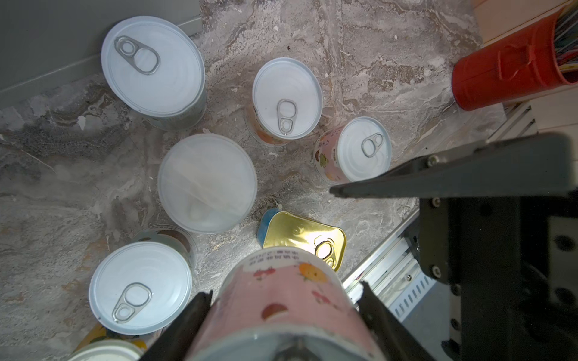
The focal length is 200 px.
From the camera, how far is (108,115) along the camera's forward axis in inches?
8.25

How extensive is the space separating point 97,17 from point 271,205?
22.5 cm

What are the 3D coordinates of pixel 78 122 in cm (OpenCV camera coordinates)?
(-20.5, -6.0, 20.2)

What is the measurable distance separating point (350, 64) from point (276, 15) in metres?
0.119

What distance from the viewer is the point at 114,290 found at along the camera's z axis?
0.165 metres

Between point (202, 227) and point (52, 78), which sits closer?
point (202, 227)

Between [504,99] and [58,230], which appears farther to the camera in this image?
[504,99]

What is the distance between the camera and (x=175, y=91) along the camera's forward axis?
175 mm

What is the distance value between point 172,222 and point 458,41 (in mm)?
541

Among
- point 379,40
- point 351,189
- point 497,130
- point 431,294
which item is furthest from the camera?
point 497,130

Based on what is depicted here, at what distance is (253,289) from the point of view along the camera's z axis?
72 mm

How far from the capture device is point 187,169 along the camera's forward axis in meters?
0.155

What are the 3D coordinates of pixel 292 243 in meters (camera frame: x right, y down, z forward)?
(0.010, 0.060, 0.225)

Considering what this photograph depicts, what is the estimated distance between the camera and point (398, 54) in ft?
1.058

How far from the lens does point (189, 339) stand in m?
0.072

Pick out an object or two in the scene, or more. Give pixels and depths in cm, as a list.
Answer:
- pink can (287, 290): 7.0 cm
- gold-topped tin (305, 238): 23.1 cm
- marble (360, 62): 30.1 cm

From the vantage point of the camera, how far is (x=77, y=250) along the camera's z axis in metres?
0.206

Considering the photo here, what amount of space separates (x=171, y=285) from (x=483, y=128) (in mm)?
565
